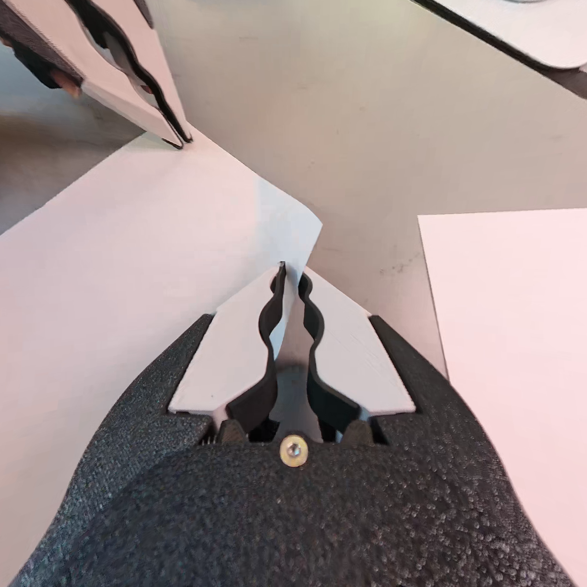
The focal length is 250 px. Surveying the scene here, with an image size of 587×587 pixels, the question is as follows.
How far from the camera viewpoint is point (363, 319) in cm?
9.4

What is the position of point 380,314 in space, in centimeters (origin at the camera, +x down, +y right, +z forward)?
(1.4, 5.8, 16.3)

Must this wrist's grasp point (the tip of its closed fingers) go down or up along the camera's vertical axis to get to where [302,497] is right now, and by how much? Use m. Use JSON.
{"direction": "down", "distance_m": 0.052}

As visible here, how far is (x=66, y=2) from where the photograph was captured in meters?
0.14

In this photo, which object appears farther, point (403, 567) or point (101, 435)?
point (101, 435)

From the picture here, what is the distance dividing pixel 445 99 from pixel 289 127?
13.8 centimetres

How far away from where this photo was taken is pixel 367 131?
207mm

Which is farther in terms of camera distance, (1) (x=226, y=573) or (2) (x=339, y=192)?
(2) (x=339, y=192)

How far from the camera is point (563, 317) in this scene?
158mm

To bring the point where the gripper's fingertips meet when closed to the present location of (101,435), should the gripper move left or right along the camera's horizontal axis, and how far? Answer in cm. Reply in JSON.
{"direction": "left", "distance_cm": 4.5}

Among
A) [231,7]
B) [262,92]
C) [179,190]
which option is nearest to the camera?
[179,190]

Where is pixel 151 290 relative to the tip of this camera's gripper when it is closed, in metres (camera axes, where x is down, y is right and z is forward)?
(0.012, -0.100, 0.021)

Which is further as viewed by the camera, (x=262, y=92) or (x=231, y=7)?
(x=231, y=7)

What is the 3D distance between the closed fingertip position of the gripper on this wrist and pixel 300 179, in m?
0.09

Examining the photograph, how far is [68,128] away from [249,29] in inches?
7.81

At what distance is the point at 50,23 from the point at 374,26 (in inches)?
10.45

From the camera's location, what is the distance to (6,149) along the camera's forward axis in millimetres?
213

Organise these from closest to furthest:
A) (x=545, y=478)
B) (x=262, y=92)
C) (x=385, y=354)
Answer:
(x=385, y=354) → (x=545, y=478) → (x=262, y=92)

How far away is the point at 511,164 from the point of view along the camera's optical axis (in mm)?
193

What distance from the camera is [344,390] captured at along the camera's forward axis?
6.8 centimetres

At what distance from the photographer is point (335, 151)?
0.20m

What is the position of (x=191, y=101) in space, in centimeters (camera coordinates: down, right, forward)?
(-17.4, -9.3, 22.3)

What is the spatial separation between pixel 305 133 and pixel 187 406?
22.3 cm

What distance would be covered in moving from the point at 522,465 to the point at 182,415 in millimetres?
183

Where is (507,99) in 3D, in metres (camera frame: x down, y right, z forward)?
(-0.167, 0.184, 0.211)

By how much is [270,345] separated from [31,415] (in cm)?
15.5

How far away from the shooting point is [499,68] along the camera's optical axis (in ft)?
0.73
